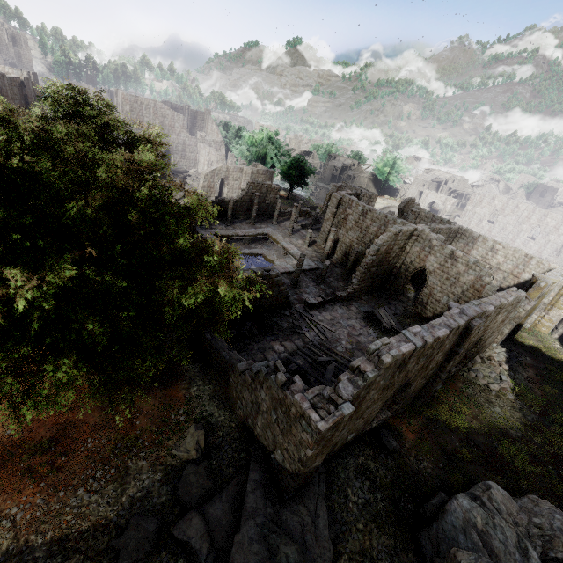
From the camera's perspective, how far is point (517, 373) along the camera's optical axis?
68.3ft

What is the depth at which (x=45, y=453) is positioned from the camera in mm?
11227

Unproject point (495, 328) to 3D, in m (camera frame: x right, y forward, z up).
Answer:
(14.20, 18.66, -3.12)

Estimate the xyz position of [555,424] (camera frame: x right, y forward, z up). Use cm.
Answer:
(1650, 1695, -861)

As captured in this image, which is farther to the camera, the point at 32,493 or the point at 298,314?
the point at 298,314

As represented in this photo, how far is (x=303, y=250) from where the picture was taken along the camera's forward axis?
3309 cm

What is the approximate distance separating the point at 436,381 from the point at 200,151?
6180 centimetres

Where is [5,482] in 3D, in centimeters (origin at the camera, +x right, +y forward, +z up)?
(-998, 1019, -727)

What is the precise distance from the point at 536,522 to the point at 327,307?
16.0 metres

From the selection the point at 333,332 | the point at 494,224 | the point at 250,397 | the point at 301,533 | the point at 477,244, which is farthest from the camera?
the point at 494,224

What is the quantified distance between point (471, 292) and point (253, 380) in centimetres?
1968

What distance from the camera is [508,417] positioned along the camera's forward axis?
16.9m

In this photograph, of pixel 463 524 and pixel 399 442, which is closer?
pixel 463 524

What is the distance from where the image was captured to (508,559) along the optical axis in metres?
9.30

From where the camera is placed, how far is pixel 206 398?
576 inches

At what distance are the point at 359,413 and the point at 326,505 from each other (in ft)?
13.3

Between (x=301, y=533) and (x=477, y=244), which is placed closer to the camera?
(x=301, y=533)

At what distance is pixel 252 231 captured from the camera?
33.7 meters

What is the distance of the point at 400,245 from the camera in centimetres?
2548

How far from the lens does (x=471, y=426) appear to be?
15.8m

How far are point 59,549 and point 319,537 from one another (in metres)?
8.54

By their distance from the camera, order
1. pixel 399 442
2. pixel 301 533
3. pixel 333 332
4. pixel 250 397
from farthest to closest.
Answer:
pixel 333 332 → pixel 399 442 → pixel 250 397 → pixel 301 533

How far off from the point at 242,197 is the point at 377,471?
1260 inches
